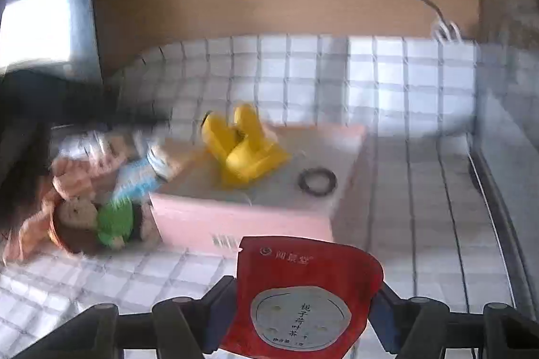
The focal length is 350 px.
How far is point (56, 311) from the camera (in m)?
0.31
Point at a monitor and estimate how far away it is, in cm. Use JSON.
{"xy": [24, 21], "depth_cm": 42.7}
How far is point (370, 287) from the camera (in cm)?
11.2
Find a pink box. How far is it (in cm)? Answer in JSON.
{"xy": [256, 214], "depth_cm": 31.7}
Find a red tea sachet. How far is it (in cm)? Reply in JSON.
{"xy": [302, 304], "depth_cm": 11.5}
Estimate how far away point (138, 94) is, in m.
0.57
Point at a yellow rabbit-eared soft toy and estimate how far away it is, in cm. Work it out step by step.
Pixel: (244, 152)
Edges: (214, 157), (266, 127)
Size in pixels = √((266 − 214)² + (157 − 127)²) = 60 px
Real size ≈ 7.2 cm
Depth = focal length × real size ÷ size in pixels = 350 × 7.2 ÷ 60 = 42.0 cm
